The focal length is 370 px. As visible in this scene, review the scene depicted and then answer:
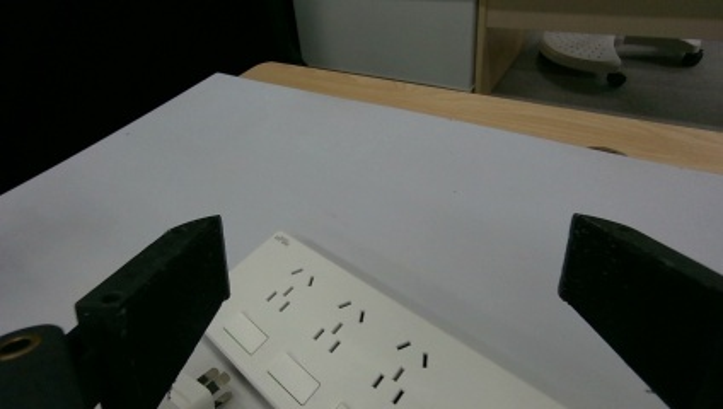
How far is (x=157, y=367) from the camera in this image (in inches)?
2.62

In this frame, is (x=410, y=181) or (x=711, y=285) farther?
(x=410, y=181)

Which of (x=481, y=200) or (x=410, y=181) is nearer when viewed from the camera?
(x=481, y=200)

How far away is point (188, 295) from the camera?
0.08m

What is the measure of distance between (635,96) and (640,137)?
4.227ft

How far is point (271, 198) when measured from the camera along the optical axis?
0.34 metres

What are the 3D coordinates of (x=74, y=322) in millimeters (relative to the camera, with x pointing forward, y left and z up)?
(275, 214, -89)

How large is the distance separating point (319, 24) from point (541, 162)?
1521 millimetres

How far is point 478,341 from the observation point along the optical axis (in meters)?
0.22

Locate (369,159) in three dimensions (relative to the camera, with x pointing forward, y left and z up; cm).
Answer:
(36.7, -0.8, 4.4)

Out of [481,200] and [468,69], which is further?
[468,69]

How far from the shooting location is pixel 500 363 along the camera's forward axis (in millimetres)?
209

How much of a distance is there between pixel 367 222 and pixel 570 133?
0.24m

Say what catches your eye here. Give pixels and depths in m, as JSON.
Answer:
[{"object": "strip", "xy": [358, 341], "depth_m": 0.206}, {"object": "plug", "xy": [205, 385], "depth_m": 0.204}]

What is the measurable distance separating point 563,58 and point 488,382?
1.69 metres

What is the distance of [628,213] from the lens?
27.3cm

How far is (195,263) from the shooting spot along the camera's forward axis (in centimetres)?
7.9

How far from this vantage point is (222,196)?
35.8 centimetres
